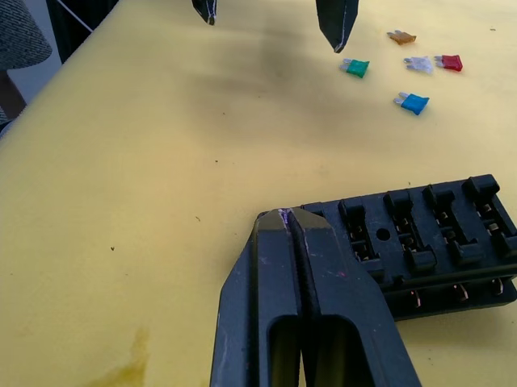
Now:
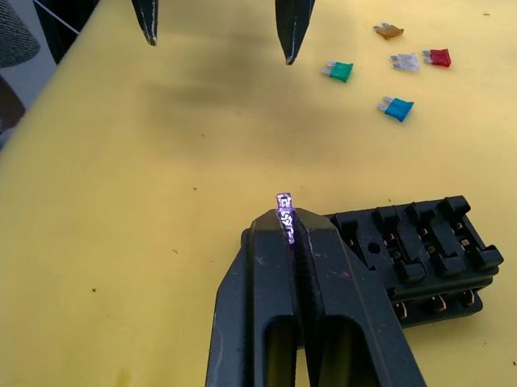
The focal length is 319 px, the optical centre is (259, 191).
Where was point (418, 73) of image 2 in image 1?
[432, 74]
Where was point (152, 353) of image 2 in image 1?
[172, 314]
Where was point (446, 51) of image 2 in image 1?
[457, 57]
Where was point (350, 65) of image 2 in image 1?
[367, 63]
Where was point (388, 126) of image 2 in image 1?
[404, 118]
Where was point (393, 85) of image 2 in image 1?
[408, 83]
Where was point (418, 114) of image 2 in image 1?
[432, 110]
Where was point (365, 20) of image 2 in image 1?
[378, 27]
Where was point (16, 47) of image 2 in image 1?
[30, 49]
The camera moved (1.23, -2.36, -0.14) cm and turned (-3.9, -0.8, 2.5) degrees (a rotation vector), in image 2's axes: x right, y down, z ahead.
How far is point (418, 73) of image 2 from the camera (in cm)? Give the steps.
Match in image 1: (432, 74)
Lens distortion: small
With the camera's turn undone = (432, 74) rotated by (3.9, 0.8, -2.5) degrees = (437, 40)
Disparity in y = 40 - 73 = -33 px
Pixels from centre = 40 - 191 = -151 px
Depth = (focal length * move down - pixels from centre * move ahead) / disparity = (319 * (-2.36) - (-151) * (-0.14)) / (-33) = (-752.84 - 21.14) / (-33) = -773.98 / (-33) = 23.5 cm
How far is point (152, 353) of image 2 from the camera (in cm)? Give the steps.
Match in image 1: (172, 314)
Lens distortion: small
With the camera's turn undone = (172, 314) rotated by (3.9, 0.8, -2.5) degrees = (184, 293)
Disparity in y = 293 - 353 = -60 px
Pixels from centre = 293 - 191 = 102 px
Depth = (focal length * move down - pixels from centre * move ahead) / disparity = (319 * (-2.36) - 102 * (-0.14)) / (-60) = (-752.84 - (-14.28)) / (-60) = -738.56 / (-60) = 12.3 cm
